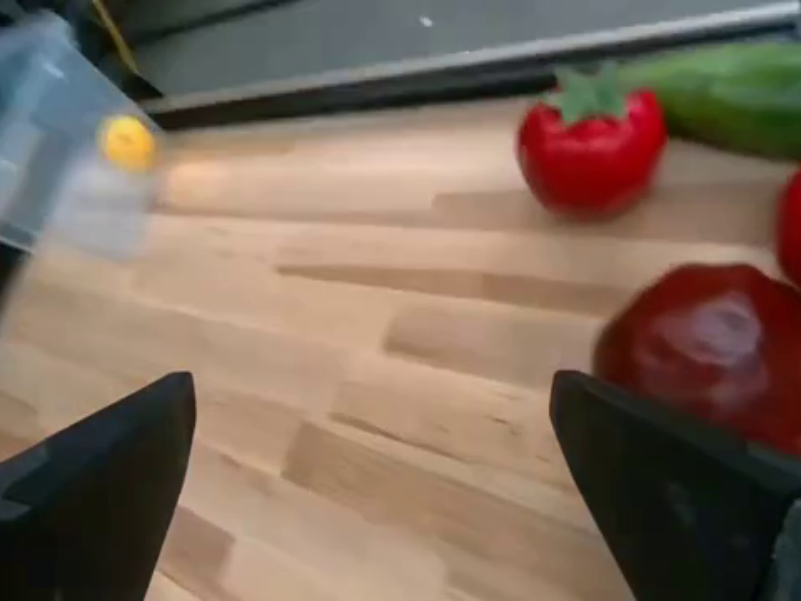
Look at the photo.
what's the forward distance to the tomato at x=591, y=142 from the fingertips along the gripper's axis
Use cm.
16.4 cm

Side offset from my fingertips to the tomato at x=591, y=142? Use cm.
10.9 cm to the right

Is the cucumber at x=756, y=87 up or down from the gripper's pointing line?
Up

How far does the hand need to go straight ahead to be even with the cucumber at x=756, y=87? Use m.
0.162 m

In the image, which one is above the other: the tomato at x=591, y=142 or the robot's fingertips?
The tomato at x=591, y=142

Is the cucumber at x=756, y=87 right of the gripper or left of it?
Right

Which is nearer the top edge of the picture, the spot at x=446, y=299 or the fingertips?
The spot at x=446, y=299

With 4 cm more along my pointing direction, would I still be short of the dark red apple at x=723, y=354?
Yes

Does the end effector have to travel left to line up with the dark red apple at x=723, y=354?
No

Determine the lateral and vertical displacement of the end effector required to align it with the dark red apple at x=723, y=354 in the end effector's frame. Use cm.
12.1 cm to the right; 2.5 cm down

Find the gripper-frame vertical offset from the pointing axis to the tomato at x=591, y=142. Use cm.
3.7 cm up

